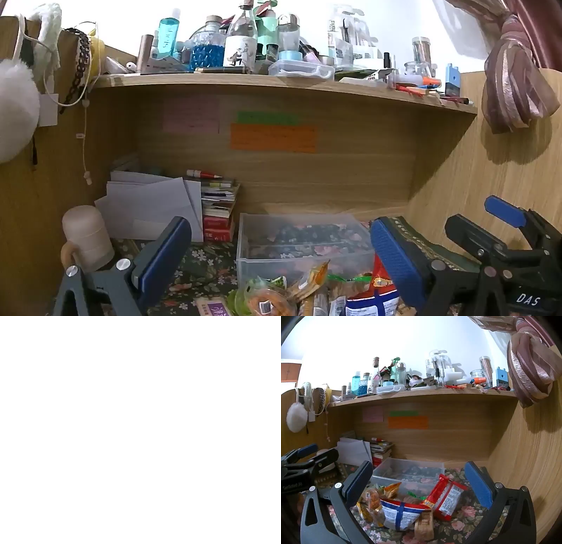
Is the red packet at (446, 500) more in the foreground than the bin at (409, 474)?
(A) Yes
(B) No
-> A
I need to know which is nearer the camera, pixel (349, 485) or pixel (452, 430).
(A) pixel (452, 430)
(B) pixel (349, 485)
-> B
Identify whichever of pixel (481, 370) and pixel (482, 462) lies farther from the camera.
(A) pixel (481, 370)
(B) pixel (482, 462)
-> B
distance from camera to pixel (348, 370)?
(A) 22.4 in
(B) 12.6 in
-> A
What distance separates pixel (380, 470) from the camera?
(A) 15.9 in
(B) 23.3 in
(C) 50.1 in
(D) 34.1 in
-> A
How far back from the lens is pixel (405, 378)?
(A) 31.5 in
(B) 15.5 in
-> B
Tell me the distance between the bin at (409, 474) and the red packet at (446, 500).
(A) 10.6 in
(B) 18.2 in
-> A
